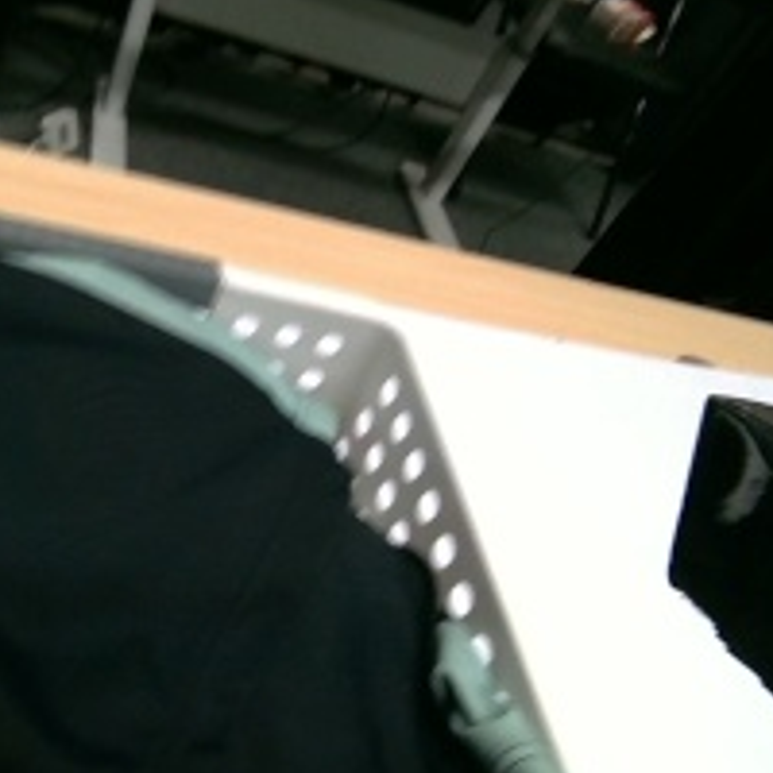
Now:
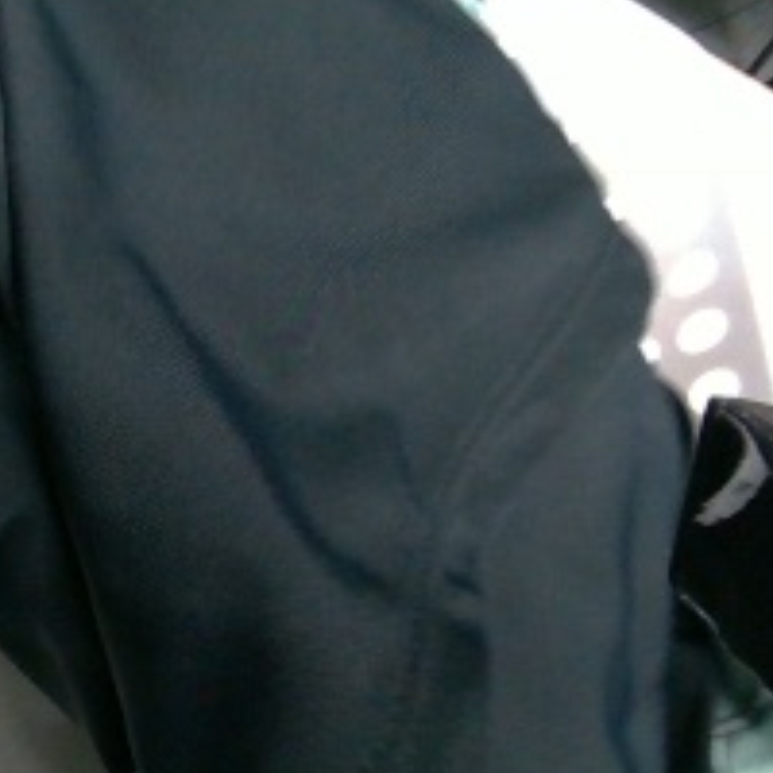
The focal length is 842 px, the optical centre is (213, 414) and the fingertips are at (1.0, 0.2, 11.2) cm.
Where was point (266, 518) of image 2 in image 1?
[32, 744]
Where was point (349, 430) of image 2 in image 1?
[111, 655]
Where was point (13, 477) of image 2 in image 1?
out of view
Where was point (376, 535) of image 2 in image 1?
[128, 729]
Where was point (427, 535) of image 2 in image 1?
[171, 719]
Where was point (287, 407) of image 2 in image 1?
[59, 650]
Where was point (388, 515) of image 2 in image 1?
[137, 713]
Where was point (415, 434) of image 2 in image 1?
[165, 646]
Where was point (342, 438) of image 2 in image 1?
[105, 663]
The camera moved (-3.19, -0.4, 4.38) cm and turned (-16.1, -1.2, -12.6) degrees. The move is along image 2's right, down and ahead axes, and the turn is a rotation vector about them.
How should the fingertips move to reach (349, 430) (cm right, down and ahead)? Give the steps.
Same point in image 1: (111, 655)
Lens distortion: small
Without the rotation = (111, 655) rotated by (16.1, 1.2, 12.6) degrees = (109, 389)
Parallax in x = 109 − 349 = -240 px
Pixels from centre = 109 − 213 = -104 px
Depth = (focal length × move right − pixels from centre × move ahead) / parallax = (842 × (-3.19) − (-104) × 4.38) / (-240) = (-2685.98 − (-455.52)) / (-240) = -2230.46 / (-240) = 9.3 cm
Right of the camera = (x − centre x) × depth / focal length = (349 − 213) × 9.3 / 842 = 1.5 cm
Down from the camera = (y − centre y) × depth / focal length = (430 − 414) × 9.3 / 842 = 0.2 cm
From the fingertips = (right, down, depth) − fingertips = (1.5, 0.2, 9.3) − (1.0, 0.2, 11.2) = (0.5, 0.0, -1.9) cm
Between the fingers? yes
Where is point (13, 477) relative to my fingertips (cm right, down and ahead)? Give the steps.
Same point in image 1: out of view, so can't triangulate
Depth ≈ 9.9 cm
Right of the camera = (x − centre x) × depth / focal length = (13 − 213) × 9.9 / 842 = -2.4 cm
Down from the camera = (y − centre y) × depth / focal length = (477 − 414) × 9.9 / 842 = 0.7 cm
From the fingertips = (right, down, depth) − fingertips = (-2.4, 0.7, 9.9) − (1.0, 0.2, 11.2) = (-3.4, 0.5, -1.3) cm
Between the fingers? maybe
